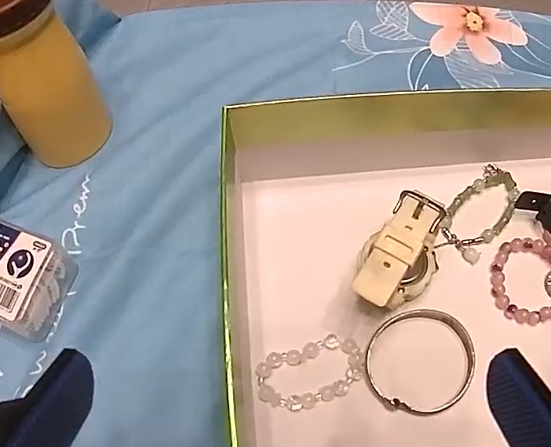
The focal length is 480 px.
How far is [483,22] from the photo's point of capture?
0.388 m

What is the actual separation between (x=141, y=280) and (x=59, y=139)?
12.2 centimetres

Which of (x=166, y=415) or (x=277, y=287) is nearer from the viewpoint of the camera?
(x=166, y=415)

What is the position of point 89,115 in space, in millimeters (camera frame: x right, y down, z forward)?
(-132, -76, 318)

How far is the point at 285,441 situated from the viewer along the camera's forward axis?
0.761 feet

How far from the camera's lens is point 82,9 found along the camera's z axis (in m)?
0.356

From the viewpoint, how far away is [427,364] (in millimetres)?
247

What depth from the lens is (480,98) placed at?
0.255 meters

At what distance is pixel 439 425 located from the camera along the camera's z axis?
22.9 cm

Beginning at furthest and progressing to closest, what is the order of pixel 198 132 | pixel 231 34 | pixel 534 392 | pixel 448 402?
pixel 231 34, pixel 198 132, pixel 448 402, pixel 534 392

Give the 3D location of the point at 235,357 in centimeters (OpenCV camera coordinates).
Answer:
(-1.7, 5.7, 20.0)

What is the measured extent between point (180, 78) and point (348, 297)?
218 mm

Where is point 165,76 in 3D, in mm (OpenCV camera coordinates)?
(-89, -118, 369)

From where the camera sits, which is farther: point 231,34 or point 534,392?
point 231,34

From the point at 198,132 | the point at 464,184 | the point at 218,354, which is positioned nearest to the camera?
the point at 218,354

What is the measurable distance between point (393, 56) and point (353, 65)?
0.126ft

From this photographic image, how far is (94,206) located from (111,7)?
109.2 centimetres

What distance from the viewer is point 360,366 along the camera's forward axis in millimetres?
249

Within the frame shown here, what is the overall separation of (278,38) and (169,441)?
315mm

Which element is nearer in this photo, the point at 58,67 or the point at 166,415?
the point at 166,415

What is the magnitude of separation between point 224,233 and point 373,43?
0.250 metres

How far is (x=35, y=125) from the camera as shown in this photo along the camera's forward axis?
0.973 feet

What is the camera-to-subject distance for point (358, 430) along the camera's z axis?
9.13 inches
